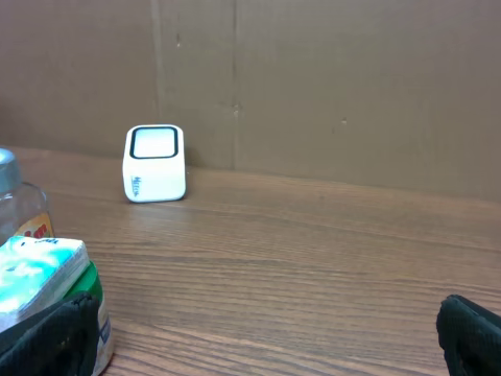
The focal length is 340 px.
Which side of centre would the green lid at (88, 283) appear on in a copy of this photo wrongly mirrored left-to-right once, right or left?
Right.

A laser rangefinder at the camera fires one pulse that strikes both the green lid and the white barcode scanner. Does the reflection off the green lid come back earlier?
Yes.

